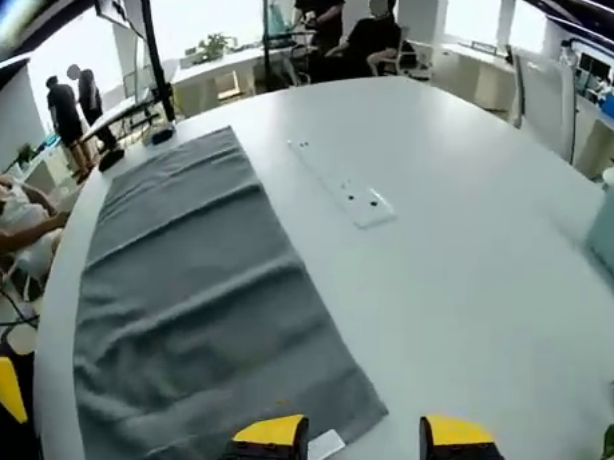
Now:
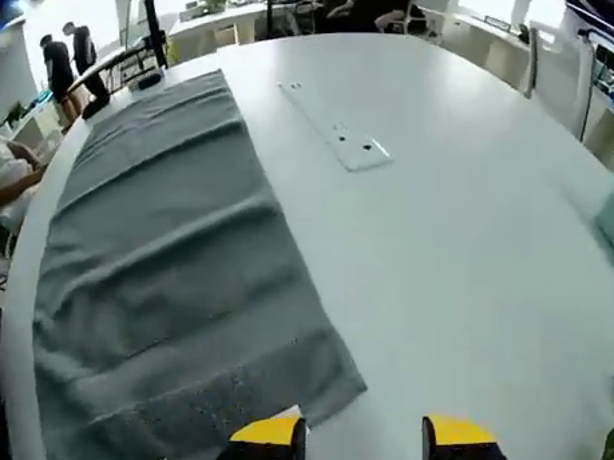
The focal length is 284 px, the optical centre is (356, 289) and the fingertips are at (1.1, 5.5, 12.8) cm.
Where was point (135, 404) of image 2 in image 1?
[187, 438]
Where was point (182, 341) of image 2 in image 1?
[228, 384]
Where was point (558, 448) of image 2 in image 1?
[557, 452]
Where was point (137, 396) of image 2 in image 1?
[188, 432]
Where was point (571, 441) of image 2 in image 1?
[571, 445]
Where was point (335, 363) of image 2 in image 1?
[361, 394]
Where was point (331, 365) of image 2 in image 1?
[358, 396]
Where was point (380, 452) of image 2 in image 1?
out of view
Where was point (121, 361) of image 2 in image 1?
[170, 402]
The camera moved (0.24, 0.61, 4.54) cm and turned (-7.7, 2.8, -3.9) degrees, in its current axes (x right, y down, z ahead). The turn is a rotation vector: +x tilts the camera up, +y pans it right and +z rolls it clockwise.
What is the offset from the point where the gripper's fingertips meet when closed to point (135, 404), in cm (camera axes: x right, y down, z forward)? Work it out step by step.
Same point in image 1: (187, 438)
Lens distortion: too large to triangulate
Depth by eye ~ 15.5 cm
Right of the camera ~ -17.0 cm
Down from the camera ~ 8.9 cm
From the fingertips = (right, down, depth) - fingertips = (-17.0, 8.9, 15.5) - (1.1, 5.5, 12.8) = (-18.1, 3.4, 2.7) cm
Is that point where the fingertips would close? no
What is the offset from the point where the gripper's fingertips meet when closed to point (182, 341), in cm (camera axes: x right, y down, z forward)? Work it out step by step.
Same point in image 1: (228, 384)
Lens distortion: too large to triangulate
Depth by eye ~ 18.4 cm
Right of the camera ~ -13.2 cm
Down from the camera ~ 4.0 cm
From the fingertips = (right, down, depth) - fingertips = (-13.2, 4.0, 18.4) - (1.1, 5.5, 12.8) = (-14.3, -1.5, 5.6) cm
Is that point where the fingertips would close? no
